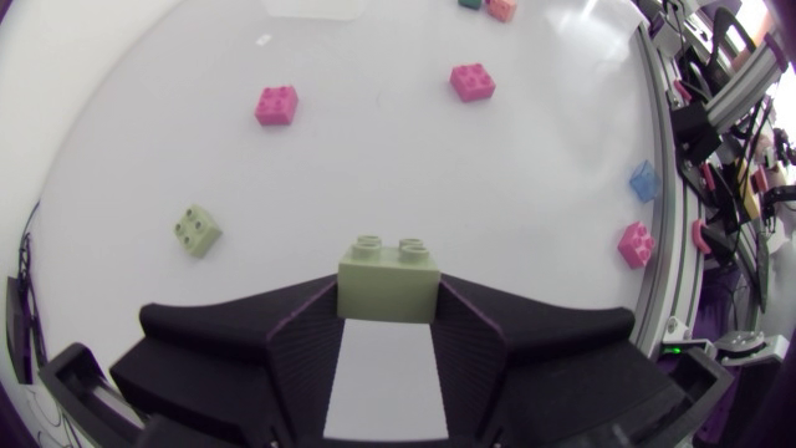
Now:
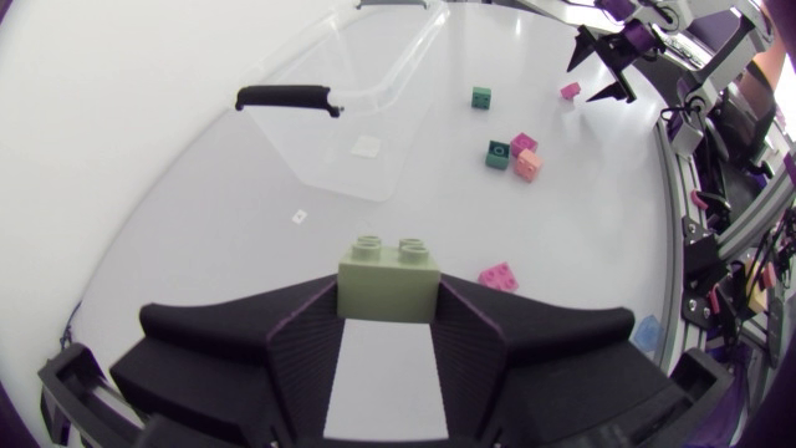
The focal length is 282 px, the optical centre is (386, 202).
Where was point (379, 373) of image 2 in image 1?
[333, 168]
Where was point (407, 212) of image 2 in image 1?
[374, 27]
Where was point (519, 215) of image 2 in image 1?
[492, 40]
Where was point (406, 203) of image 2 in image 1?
[374, 21]
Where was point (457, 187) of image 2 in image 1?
[427, 13]
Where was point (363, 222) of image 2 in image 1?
[328, 34]
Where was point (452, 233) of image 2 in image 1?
[421, 43]
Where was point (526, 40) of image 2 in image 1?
out of view
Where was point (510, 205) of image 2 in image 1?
[483, 32]
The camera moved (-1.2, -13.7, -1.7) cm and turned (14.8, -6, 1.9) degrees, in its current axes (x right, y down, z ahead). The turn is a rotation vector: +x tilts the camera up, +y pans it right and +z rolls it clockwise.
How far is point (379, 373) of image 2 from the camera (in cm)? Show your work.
Match in image 1: (333, 168)
Lens distortion: too large to triangulate
Estimated depth ≈ 24.1 cm
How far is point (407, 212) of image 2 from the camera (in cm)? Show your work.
Match in image 1: (374, 27)
Lens distortion: too large to triangulate
Estimated depth ≈ 34.4 cm
